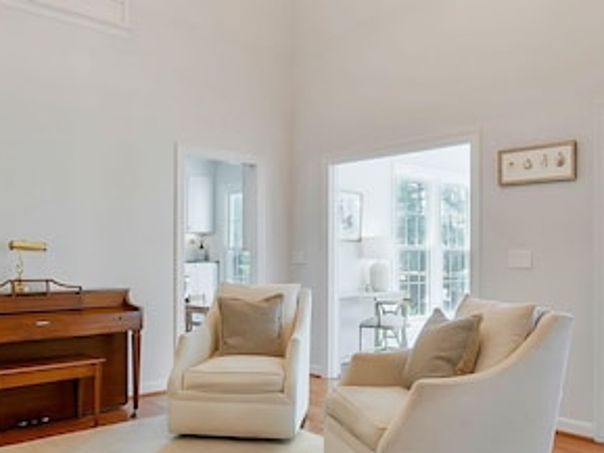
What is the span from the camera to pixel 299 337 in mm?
3591

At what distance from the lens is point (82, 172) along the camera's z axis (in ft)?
14.5

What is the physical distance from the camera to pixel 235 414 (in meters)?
3.36

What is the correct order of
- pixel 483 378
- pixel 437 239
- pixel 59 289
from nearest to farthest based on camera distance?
pixel 483 378 < pixel 59 289 < pixel 437 239

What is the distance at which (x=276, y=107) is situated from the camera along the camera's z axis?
5.62 m

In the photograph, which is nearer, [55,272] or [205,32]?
[55,272]

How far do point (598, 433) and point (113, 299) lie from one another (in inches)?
129

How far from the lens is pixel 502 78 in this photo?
4.03 meters

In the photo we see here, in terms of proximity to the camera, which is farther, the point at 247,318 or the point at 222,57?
the point at 222,57

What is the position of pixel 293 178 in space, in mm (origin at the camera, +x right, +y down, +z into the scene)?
(-79, -452, 5661)

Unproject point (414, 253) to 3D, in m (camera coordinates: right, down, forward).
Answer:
(1.30, 0.32, 6.76)

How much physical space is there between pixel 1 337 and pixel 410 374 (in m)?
2.49

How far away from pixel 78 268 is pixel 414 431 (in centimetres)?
302

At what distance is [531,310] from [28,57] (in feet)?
12.2

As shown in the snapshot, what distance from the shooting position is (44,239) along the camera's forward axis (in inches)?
167

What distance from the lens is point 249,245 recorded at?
5517 millimetres

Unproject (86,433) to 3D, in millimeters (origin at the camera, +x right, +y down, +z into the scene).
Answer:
(-1334, 1287, 3628)

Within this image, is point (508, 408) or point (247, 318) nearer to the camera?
point (508, 408)

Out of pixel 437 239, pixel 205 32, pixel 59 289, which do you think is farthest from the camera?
pixel 437 239

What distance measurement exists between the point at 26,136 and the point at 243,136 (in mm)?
1840

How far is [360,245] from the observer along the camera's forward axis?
5.94 m

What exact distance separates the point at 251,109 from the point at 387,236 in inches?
76.7

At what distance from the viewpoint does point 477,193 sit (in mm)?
4134
